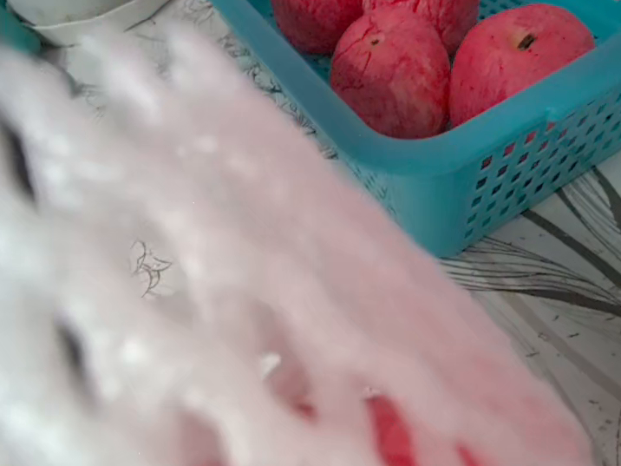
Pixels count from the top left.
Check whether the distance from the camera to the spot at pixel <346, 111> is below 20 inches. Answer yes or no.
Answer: yes
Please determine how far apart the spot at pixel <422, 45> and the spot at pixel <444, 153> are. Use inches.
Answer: 5.0 inches
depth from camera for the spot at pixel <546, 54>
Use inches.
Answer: 10.0 inches
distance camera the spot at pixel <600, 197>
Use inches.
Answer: 11.3 inches
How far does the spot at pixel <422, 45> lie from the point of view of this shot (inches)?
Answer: 11.6 inches
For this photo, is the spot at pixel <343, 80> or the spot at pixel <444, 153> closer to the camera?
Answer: the spot at pixel <444, 153>
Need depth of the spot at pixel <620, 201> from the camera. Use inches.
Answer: 11.2 inches
